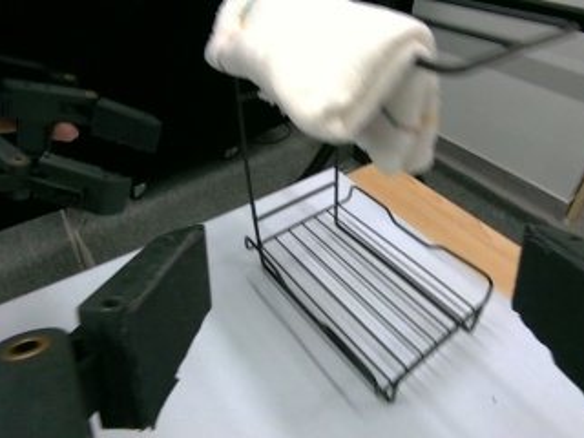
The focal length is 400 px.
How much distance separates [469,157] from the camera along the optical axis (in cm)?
155.9

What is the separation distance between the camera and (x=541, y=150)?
1.298 meters

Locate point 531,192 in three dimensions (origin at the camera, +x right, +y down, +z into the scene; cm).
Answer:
(88.1, -9.7, 138.0)

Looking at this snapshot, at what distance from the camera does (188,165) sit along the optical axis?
1.627 metres

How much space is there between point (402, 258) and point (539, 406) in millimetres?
186

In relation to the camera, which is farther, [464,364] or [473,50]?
[473,50]

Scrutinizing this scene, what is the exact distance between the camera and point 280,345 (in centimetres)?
36.4

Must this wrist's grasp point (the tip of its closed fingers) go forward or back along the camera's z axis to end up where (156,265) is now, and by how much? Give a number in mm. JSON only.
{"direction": "back", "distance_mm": 33}

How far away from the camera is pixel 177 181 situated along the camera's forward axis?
5.595 feet

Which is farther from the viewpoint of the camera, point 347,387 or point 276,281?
point 276,281

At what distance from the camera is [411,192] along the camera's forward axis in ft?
1.806

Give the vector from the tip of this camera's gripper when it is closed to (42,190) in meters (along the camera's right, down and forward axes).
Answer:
(-0.139, -0.020, 0.091)

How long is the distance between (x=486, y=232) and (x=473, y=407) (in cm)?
24.1

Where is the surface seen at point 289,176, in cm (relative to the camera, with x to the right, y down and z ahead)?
(-0.7, -17.9, 166.8)

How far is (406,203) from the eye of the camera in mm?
533

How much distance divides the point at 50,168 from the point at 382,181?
0.452m

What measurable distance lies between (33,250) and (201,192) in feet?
1.973

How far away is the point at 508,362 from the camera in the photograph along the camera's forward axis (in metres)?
0.332

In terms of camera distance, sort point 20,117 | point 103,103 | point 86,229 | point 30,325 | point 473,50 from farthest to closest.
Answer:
point 86,229 → point 473,50 → point 30,325 → point 103,103 → point 20,117

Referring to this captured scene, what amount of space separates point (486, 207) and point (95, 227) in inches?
56.73

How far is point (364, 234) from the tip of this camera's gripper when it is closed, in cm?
36.2

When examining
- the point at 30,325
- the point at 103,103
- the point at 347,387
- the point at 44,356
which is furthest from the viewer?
the point at 30,325

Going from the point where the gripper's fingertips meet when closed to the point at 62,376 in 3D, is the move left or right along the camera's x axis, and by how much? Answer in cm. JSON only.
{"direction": "left", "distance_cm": 4.9}

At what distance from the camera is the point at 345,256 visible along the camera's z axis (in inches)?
17.39

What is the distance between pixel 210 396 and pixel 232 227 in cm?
20.9

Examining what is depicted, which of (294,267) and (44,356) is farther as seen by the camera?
(294,267)

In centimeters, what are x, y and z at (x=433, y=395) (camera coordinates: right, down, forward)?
(11.7, 14.6, 31.8)
